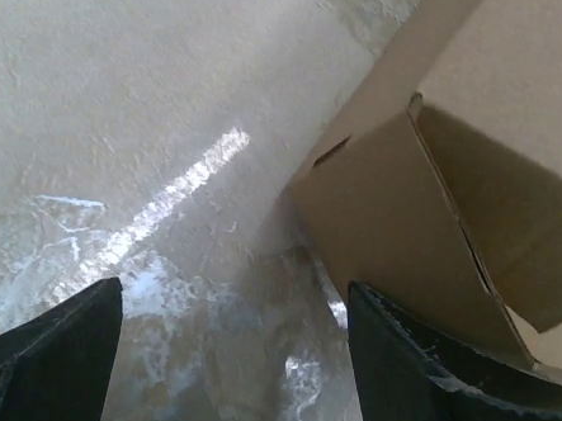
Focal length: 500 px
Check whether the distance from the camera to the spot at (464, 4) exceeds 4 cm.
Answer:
Yep.
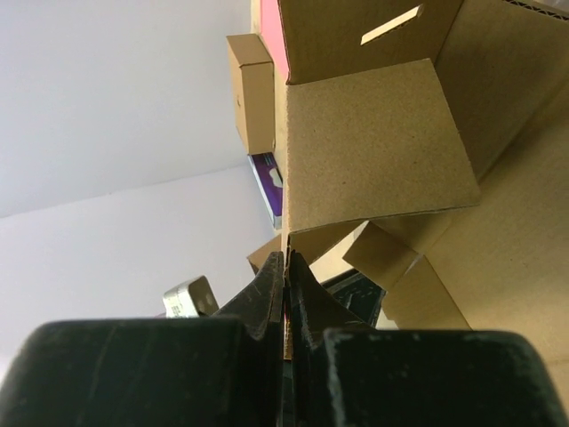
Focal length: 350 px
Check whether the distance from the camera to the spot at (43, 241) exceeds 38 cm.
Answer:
Yep.
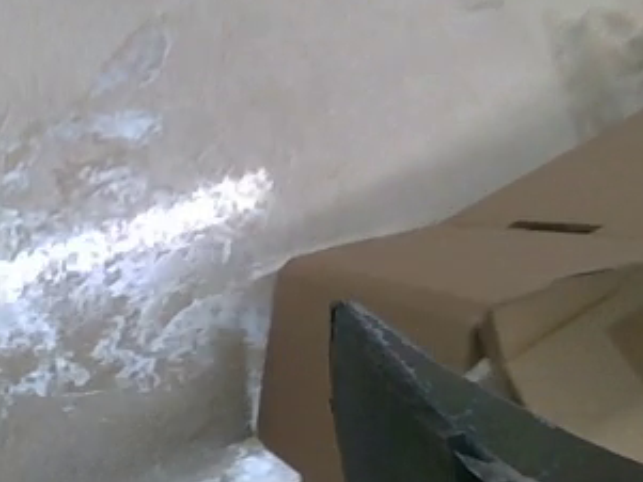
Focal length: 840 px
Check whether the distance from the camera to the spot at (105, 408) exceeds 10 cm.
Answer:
Yep.
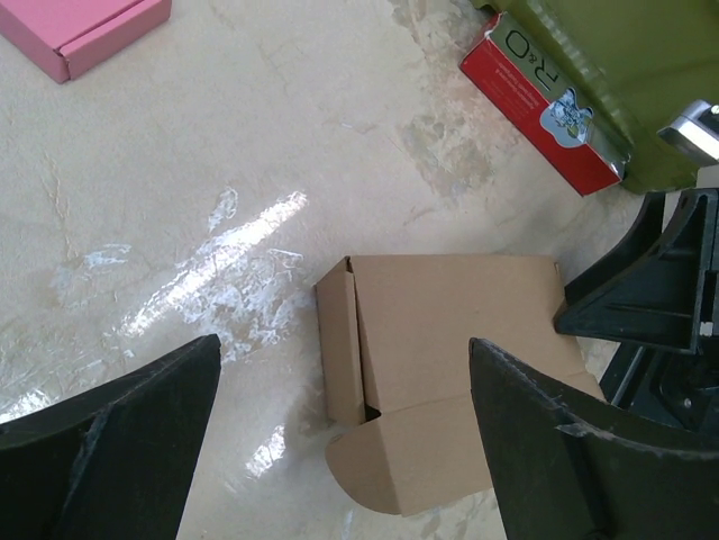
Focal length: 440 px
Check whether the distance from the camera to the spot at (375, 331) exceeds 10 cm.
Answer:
Yep.
